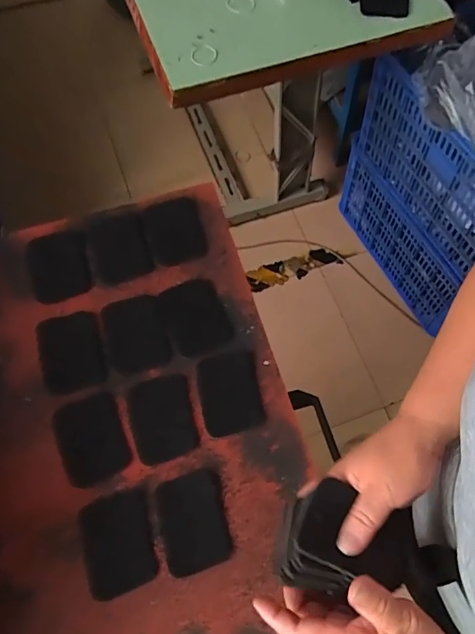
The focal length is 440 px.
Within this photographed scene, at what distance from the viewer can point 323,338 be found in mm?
1343

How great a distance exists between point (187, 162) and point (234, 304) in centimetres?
121.1

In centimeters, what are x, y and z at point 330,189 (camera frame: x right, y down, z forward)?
(31.7, -41.8, 148.7)

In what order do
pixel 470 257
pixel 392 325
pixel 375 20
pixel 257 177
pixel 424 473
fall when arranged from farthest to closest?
pixel 257 177 > pixel 392 325 > pixel 470 257 > pixel 375 20 > pixel 424 473

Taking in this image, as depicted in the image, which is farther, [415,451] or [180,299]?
[180,299]

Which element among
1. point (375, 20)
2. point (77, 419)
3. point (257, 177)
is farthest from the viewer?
point (257, 177)

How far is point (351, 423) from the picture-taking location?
47.28 inches

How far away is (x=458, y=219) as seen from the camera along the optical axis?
3.209ft

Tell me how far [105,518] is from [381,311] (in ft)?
3.63

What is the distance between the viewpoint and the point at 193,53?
796 mm

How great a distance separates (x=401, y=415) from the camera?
34.1 cm

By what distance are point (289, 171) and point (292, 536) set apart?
1.23m

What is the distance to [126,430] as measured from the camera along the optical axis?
18.63 inches

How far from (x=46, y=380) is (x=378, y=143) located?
0.98 m

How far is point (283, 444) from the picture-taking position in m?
0.45

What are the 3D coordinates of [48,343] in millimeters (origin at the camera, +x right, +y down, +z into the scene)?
(-203, 31, 511)

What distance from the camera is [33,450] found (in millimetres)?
469

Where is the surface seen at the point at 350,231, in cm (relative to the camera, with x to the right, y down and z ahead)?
(39.1, -28.8, 149.9)

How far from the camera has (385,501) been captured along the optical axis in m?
0.31

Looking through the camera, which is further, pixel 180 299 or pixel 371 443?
pixel 180 299

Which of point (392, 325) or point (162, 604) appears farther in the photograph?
point (392, 325)

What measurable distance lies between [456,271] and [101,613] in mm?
1015

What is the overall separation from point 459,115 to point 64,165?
1.28 metres
